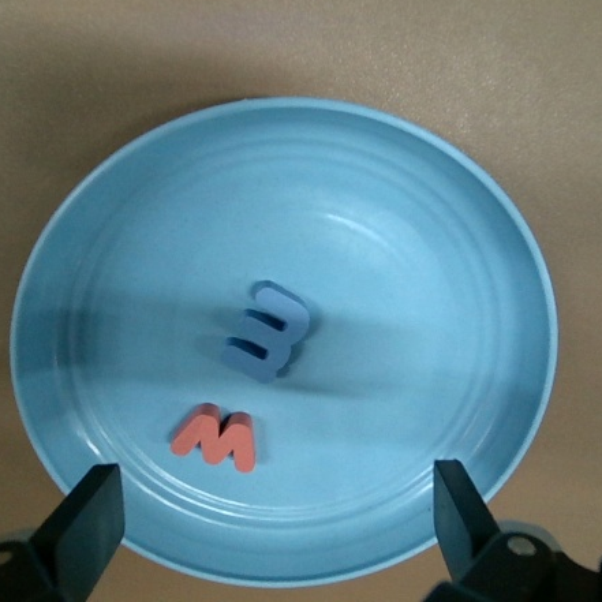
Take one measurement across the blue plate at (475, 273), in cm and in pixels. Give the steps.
Physical size ≈ 19.3 cm
Edges: (10, 342), (557, 342)
Apparent size = 557 - 10 = 547 px
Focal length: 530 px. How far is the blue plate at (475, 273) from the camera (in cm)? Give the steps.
Distance = focal length × physical size / apparent size = 530 × 19.3 / 547 = 18.7 cm
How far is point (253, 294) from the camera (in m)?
0.203
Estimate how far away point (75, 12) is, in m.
0.173
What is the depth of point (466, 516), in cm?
11.7
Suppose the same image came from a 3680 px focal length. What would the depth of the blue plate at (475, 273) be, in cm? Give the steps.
Distance = focal length × physical size / apparent size = 3680 × 19.3 / 547 = 129.8 cm
